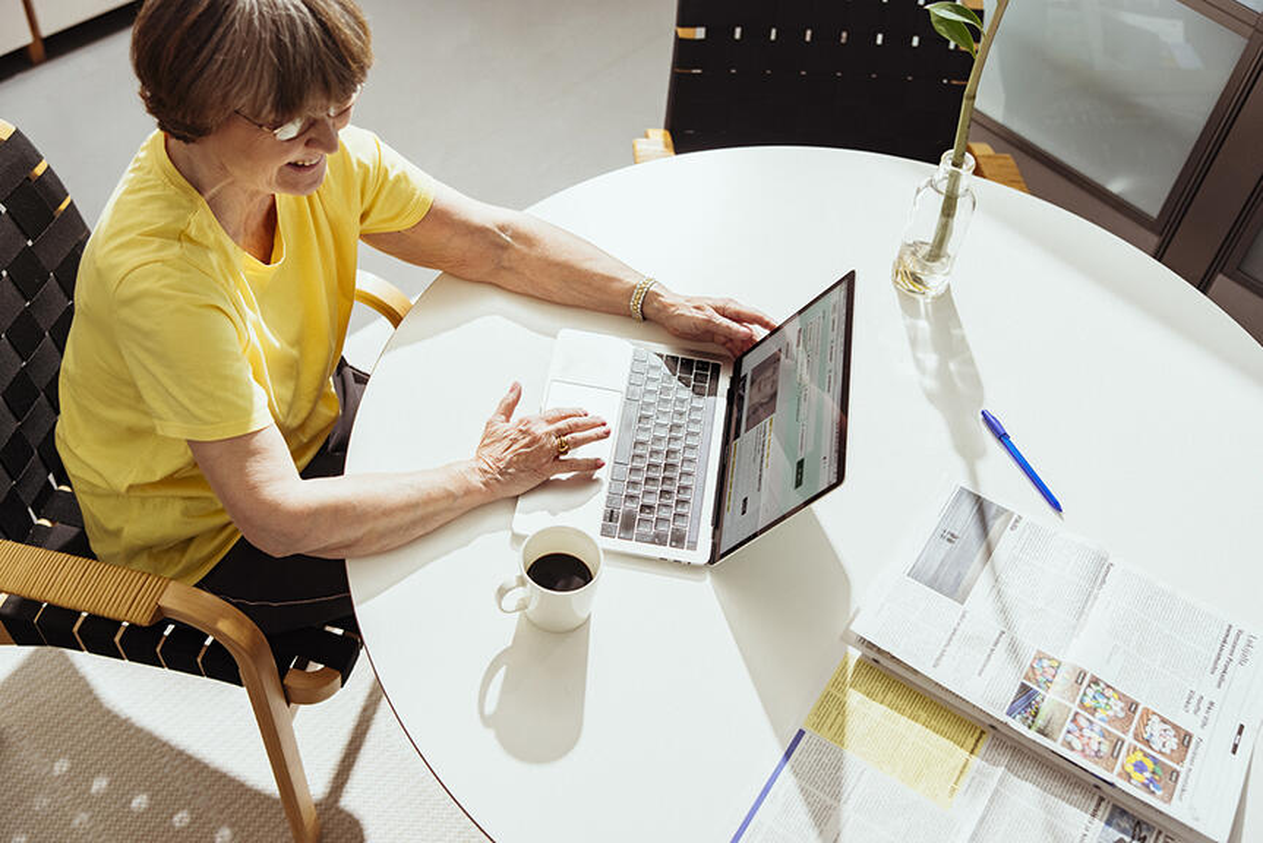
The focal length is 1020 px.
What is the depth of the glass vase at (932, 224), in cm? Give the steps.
Edges: (968, 152), (920, 298)
True size ≈ 22.5 cm
Size in the image = √((968 - 920)² + (298 - 152)²) = 154 px
Distance from the camera = focal length × true size / size in the image = 1020 × 22.5 / 154 = 149.0 cm
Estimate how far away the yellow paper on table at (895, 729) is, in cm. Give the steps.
Edges: (826, 687), (969, 769)
True size ≈ 17.5 cm
Size in the image = √((969 - 826)² + (769 - 687)²) = 165 px
Distance from the camera = focal length × true size / size in the image = 1020 × 17.5 / 165 = 108.2 cm
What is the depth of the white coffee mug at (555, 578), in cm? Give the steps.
Edges: (579, 529), (534, 627)
True size ≈ 11.8 cm
Size in the image = √((579 - 534)² + (627 - 529)²) = 108 px
Distance from the camera = focal length × true size / size in the image = 1020 × 11.8 / 108 = 111.4 cm
